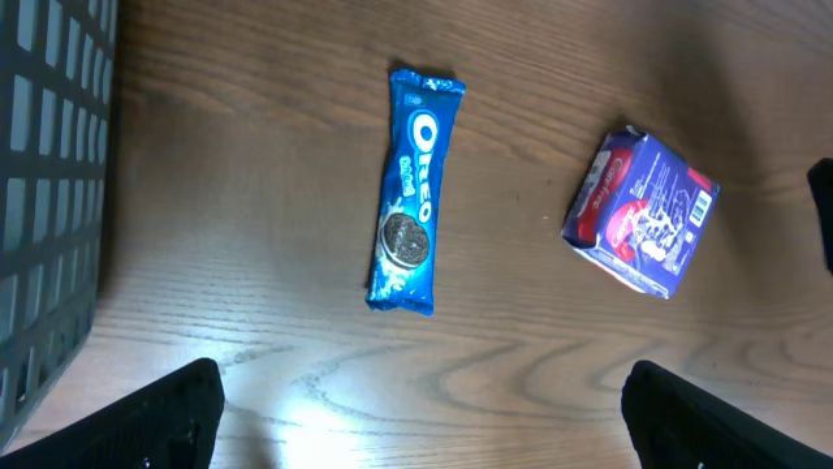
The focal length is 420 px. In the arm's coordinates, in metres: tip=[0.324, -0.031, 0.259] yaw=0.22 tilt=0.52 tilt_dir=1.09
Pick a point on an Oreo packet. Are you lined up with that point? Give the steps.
Oreo packet: at (426, 97)
Going straight down, the gripper lands at: (305, 254)
Gap right in the image ≈ 0.092 m
Gap up in the image ≈ 0.128 m
Image right, in the arm's axes = (cos(yaw), sin(yaw)) = (cos(0.22), sin(0.22)) = (0.976, 0.218)
Image up, in the arm's axes = (-sin(yaw), cos(yaw)) = (-0.218, 0.976)
Move = gap right * image right + gap up * image up = 0.092 * (0.976, 0.218) + 0.128 * (-0.218, 0.976) = (0.062, 0.145) m
Target = tip + move = (0.324, -0.031) + (0.062, 0.145) = (0.386, 0.114) m
Length of the move = sqrt(0.062^2 + 0.145^2) = 0.158 m
Lined up (within 0.02 m)? 0.158 >= 0.02, so no
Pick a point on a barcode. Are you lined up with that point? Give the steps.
Barcode: at (704, 199)
Going straight down, the gripper lands at: (305, 254)
Gap right in the image ≈ 0.374 m
Gap up in the image ≈ 0.050 m
Image right, in the arm's axes = (cos(yaw), sin(yaw)) = (cos(0.22), sin(0.22)) = (0.976, 0.218)
Image up, in the arm's axes = (-sin(yaw), cos(yaw)) = (-0.218, 0.976)
Move = gap right * image right + gap up * image up = 0.374 * (0.976, 0.218) + 0.050 * (-0.218, 0.976) = (0.354, 0.130) m
Target = tip + move = (0.324, -0.031) + (0.354, 0.130) = (0.678, 0.099) m
Length of the move = sqrt(0.354^2 + 0.130^2) = 0.377 m
Lined up (within 0.02 m)? 0.377 >= 0.02, so no
